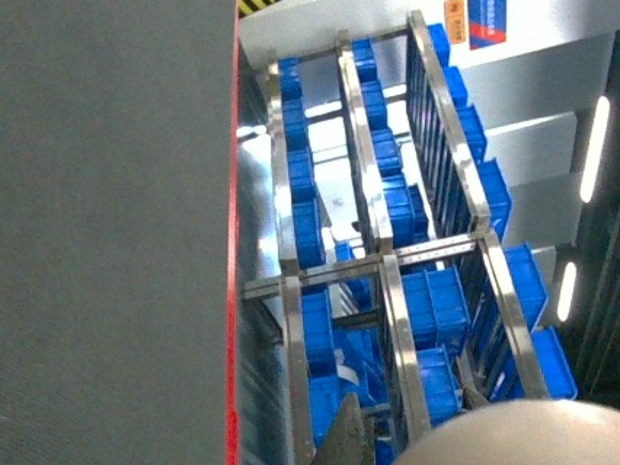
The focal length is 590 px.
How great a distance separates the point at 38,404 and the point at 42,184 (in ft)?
0.444

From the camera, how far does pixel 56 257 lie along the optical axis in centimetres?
36.8

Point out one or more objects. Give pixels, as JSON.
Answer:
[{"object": "carry-to-shelf", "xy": [383, 306]}]

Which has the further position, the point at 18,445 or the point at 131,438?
the point at 131,438

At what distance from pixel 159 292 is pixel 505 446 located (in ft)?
1.493

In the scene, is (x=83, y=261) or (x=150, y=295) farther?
(x=150, y=295)

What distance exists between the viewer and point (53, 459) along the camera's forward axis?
0.318m

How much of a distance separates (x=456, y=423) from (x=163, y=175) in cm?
52.1

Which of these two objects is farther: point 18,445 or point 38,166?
point 38,166

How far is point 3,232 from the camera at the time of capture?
0.326 m

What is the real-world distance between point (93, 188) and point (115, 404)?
0.155m

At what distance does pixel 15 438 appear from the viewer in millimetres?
294

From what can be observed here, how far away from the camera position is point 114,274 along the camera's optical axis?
0.434 metres

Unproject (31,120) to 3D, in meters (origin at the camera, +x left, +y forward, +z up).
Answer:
(0.171, 0.379, 0.069)

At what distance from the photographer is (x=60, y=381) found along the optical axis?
1.118ft

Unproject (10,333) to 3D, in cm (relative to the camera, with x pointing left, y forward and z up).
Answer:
(15.5, 31.1, -5.3)

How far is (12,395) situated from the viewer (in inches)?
11.83

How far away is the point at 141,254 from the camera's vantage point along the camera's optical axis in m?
0.492
